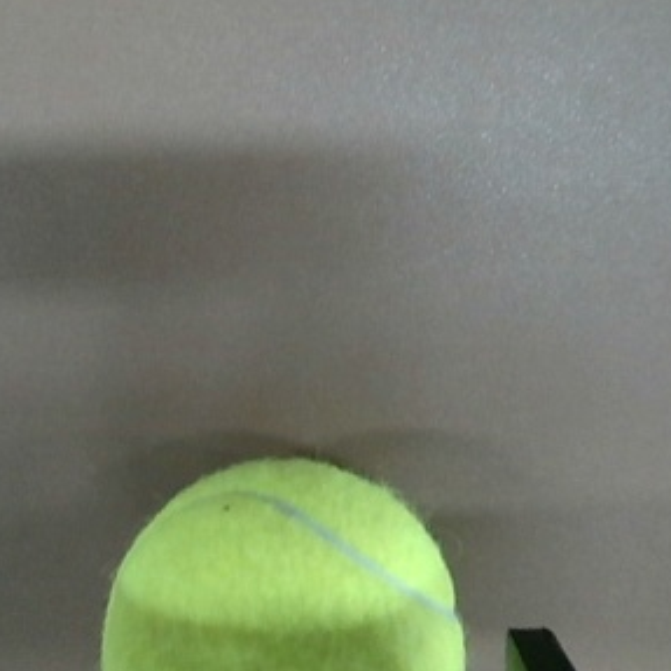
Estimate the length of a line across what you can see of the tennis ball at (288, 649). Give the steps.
Actual span ≈ 6.5 cm
Opposite edges: (104, 649), (464, 649)
Apparent span = 464 - 104 = 360 px
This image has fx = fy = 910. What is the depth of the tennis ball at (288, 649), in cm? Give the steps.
Depth = focal length × actual span / apparent span = 910 × 6.5 / 360 = 16.4 cm
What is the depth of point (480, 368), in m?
0.192
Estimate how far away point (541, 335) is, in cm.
19.1
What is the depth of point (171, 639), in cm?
15.5
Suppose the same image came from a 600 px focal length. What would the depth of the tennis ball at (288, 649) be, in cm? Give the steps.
Depth = focal length × actual span / apparent span = 600 × 6.5 / 360 = 10.8 cm
